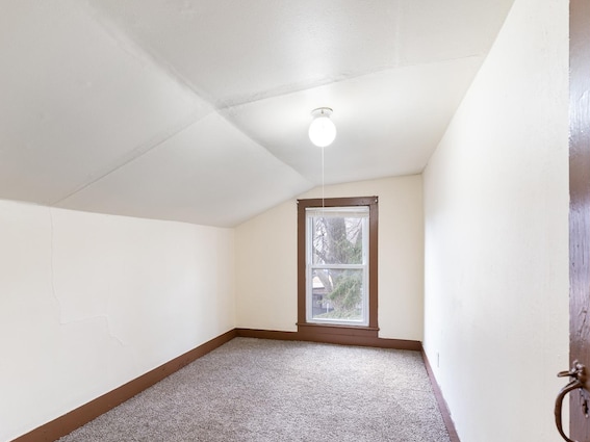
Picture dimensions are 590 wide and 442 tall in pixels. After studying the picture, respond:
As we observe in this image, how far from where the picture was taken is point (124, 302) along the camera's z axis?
288 centimetres

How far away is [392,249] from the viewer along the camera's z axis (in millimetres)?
4249

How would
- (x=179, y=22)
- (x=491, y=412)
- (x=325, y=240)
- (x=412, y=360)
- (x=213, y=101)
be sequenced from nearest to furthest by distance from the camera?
(x=179, y=22)
(x=491, y=412)
(x=213, y=101)
(x=412, y=360)
(x=325, y=240)

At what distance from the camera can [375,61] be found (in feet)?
4.97

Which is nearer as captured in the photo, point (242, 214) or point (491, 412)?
point (491, 412)

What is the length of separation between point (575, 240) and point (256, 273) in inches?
166

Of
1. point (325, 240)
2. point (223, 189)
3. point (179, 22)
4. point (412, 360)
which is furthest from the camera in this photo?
point (325, 240)

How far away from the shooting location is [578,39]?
0.73 m

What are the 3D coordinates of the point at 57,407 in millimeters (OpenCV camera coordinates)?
(-1538, 1208, 2293)

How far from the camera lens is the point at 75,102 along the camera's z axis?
1.46 meters

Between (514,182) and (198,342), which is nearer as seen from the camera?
(514,182)

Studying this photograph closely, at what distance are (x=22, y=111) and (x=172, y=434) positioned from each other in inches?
83.0

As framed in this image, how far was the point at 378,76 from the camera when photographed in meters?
1.64

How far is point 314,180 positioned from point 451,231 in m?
1.99

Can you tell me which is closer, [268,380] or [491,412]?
[491,412]

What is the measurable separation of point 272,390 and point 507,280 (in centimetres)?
236

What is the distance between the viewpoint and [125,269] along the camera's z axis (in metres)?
2.90

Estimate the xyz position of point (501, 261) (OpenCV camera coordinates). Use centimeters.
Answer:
(80, 16, 135)

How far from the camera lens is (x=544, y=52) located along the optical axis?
972 mm

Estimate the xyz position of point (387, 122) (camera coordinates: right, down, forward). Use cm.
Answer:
(60, -64, 227)

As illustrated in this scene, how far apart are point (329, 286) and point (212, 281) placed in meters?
1.47

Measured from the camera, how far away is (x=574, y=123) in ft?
2.47

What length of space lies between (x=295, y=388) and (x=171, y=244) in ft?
5.89
